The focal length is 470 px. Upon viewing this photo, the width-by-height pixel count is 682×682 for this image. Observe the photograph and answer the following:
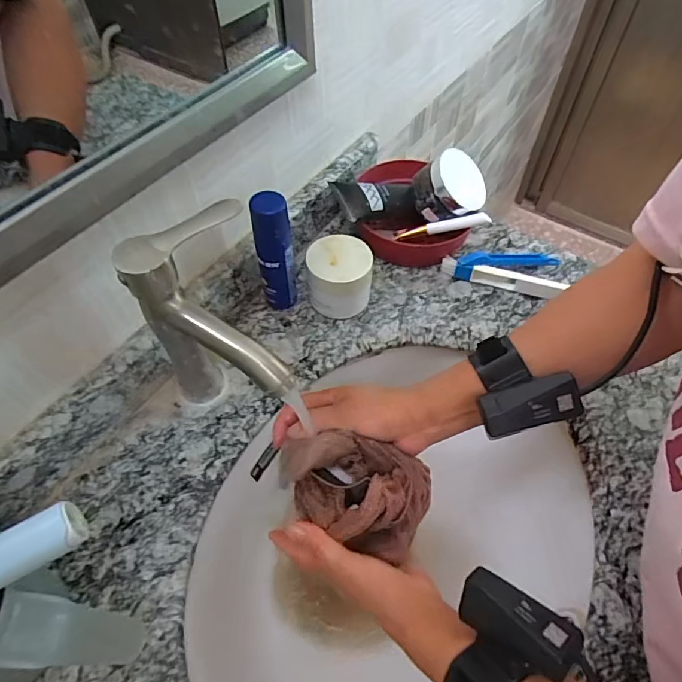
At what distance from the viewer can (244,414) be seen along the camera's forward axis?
436mm

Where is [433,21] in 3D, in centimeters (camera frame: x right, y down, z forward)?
(12.5, -42.2, 63.4)

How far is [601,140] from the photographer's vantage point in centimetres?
170.6

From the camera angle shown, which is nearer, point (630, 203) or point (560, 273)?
point (560, 273)

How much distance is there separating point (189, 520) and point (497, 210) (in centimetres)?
178.4

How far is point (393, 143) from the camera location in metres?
0.704

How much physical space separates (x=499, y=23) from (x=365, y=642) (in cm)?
98.7

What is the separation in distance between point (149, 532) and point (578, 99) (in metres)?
1.874

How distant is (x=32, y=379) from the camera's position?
354 millimetres

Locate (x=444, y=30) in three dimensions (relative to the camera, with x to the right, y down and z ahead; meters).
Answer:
(0.147, -0.435, 0.669)

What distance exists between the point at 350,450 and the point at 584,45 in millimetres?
1727

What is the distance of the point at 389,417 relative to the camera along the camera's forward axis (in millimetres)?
379

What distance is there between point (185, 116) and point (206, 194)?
0.258 feet

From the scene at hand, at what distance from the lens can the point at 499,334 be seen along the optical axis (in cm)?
49.6

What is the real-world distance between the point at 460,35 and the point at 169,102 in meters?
0.461

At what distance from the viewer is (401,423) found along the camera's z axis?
0.378 meters

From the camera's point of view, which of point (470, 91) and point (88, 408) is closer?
point (88, 408)

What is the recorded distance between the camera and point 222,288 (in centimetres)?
46.0

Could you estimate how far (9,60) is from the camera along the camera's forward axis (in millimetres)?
598

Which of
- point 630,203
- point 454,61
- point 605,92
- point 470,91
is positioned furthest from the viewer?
point 630,203

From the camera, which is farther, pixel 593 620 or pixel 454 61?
pixel 454 61

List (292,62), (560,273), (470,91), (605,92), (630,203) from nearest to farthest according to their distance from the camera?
(292,62) < (560,273) < (470,91) < (605,92) < (630,203)

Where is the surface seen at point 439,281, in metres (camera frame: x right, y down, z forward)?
(0.114, -0.067, 0.536)
